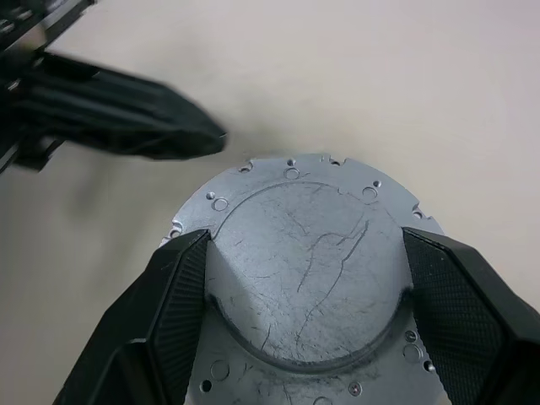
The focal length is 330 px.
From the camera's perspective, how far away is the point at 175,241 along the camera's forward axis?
3.51 inches

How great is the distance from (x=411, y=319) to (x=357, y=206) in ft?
0.12

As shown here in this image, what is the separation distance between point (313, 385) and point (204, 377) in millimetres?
27

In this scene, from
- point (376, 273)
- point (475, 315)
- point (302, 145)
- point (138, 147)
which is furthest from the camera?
point (302, 145)

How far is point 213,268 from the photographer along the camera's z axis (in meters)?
0.10

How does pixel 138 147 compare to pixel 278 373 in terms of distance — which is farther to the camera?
pixel 138 147

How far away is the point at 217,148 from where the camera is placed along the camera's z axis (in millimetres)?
130

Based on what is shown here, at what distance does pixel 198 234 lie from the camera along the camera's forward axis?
9.4 cm

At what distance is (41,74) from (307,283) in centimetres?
11.8

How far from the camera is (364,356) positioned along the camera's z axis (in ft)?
0.27

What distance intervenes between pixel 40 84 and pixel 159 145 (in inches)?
1.78

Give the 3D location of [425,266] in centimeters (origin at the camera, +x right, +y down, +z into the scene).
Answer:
(4.1, 1.6, 8.4)

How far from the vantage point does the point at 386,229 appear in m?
0.10

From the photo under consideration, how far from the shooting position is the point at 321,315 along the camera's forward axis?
8.6 cm

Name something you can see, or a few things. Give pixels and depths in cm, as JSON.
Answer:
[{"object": "lid", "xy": [307, 261], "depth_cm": 9.4}]

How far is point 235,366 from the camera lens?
82 millimetres

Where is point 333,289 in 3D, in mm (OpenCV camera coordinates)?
(18, 24, 90)

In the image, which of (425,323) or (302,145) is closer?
(425,323)
